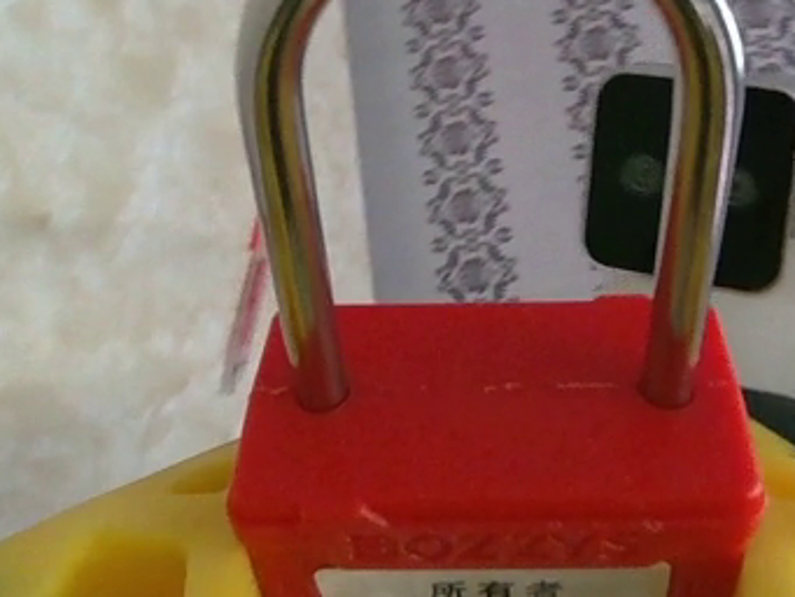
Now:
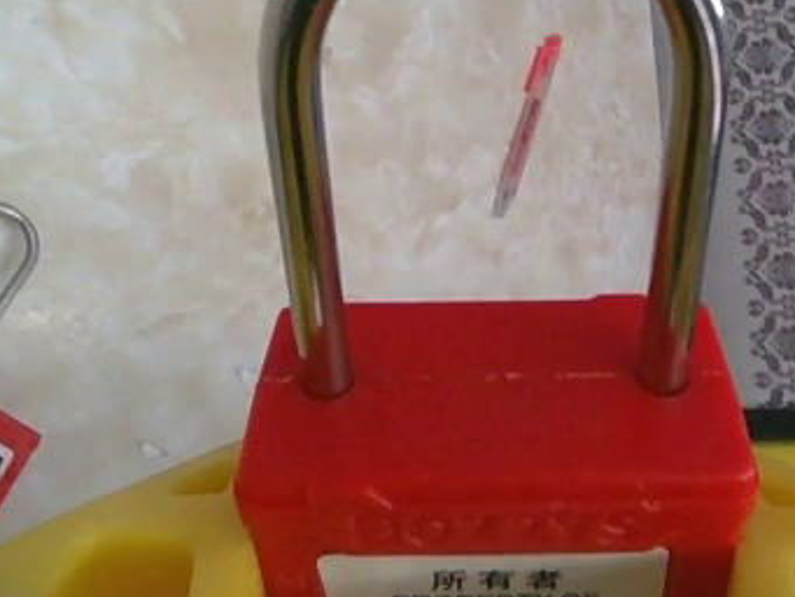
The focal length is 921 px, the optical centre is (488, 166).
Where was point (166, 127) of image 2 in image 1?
out of view
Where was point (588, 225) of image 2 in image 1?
hidden
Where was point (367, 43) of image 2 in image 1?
[89, 204]
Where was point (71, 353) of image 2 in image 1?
out of view
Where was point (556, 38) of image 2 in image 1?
hidden
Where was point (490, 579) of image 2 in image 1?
moved
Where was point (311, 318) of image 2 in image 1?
on the gripper
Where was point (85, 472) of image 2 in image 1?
out of view
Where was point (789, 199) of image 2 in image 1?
hidden
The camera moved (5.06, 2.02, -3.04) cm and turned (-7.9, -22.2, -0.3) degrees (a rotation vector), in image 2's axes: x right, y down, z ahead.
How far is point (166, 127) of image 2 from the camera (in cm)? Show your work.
In image 1: out of view, so can't triangulate
Depth by eye: about 36.4 cm
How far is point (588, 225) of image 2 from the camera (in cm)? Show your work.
In image 1: hidden, so can't triangulate
Depth by eye: about 63.4 cm
